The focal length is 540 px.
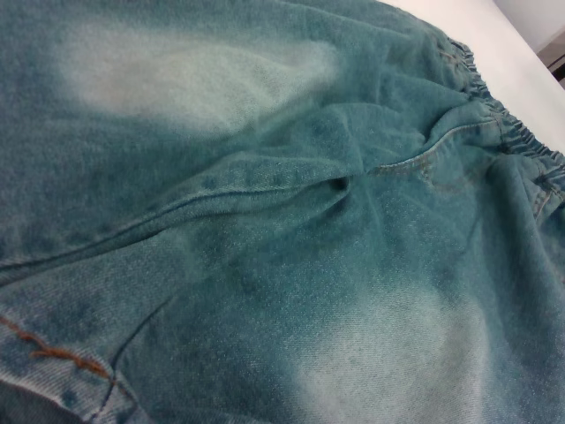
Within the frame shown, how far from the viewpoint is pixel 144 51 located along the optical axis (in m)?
0.293

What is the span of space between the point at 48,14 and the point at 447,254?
0.881 feet

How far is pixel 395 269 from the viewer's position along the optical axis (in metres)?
0.314

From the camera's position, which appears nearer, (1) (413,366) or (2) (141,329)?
(2) (141,329)

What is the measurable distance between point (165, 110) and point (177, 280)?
0.093 m

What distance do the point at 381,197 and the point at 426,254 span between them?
46 millimetres

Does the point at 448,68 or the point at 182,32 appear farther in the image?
the point at 448,68

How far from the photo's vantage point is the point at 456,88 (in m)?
0.477

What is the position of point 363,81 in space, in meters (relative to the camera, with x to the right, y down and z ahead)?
(0.062, -0.095, 0.384)

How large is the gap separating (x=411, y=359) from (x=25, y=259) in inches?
7.56

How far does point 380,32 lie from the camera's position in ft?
1.280

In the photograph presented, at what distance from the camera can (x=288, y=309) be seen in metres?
0.250

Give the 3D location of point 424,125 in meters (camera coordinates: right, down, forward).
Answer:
(0.117, -0.071, 0.430)

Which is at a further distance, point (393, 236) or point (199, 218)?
point (393, 236)

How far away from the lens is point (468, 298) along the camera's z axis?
0.332 metres

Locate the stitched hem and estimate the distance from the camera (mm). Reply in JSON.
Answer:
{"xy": [53, 353], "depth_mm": 171}

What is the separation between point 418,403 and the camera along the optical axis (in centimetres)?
26.4

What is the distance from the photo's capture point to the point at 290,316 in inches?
9.80
